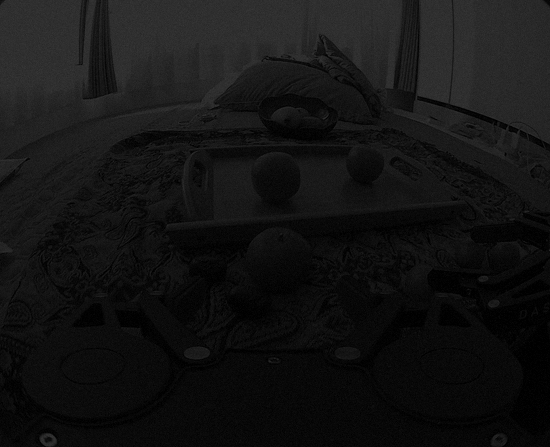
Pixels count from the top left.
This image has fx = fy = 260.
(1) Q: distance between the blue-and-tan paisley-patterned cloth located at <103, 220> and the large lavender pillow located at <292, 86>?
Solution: 92.8 centimeters
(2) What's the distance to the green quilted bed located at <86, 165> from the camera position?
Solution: 45.8 centimeters
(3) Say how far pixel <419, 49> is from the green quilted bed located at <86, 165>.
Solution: 206.6 centimeters
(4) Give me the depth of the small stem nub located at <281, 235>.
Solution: 18.5 centimeters
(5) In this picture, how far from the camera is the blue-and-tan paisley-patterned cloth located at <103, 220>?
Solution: 26.6 centimeters
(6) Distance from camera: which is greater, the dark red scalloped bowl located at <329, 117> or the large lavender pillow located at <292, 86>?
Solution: the large lavender pillow
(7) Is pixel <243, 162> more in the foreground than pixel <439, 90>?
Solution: yes
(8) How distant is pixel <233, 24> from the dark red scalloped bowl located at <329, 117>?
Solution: 124.1 centimeters
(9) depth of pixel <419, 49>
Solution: 135.4 centimeters
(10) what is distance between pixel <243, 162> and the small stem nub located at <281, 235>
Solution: 25.8 centimeters
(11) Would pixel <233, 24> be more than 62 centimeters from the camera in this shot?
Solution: yes
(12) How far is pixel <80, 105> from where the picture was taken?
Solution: 121.7 centimeters
